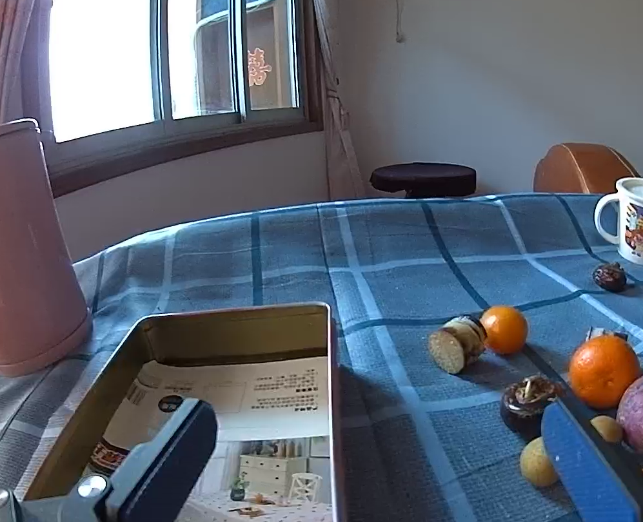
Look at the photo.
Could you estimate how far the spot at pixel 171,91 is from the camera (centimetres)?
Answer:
137.2 centimetres
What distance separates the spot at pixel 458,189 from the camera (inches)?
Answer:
79.3 inches
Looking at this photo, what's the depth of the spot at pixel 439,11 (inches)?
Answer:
82.4 inches
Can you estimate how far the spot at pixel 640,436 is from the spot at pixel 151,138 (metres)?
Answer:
1.535 metres
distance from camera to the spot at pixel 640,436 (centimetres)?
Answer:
13.6 centimetres
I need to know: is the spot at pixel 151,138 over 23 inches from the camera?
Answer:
Yep
